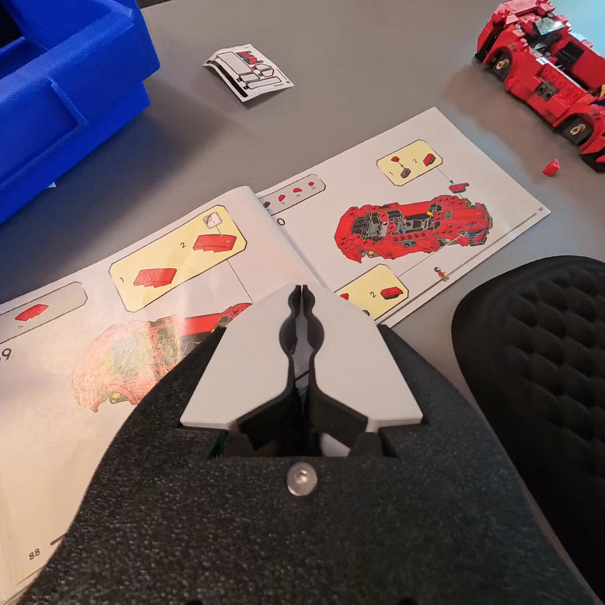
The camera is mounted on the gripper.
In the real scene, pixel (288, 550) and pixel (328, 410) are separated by 3 cm, point to point.
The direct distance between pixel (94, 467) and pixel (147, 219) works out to 14 cm.
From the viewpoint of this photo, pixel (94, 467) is 12 cm away.
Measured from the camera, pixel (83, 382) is 13 cm away.
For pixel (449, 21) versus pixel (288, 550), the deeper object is pixel (449, 21).
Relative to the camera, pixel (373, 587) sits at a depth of 4 cm.
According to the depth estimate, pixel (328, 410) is 7 cm from the camera.
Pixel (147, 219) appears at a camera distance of 17 cm.
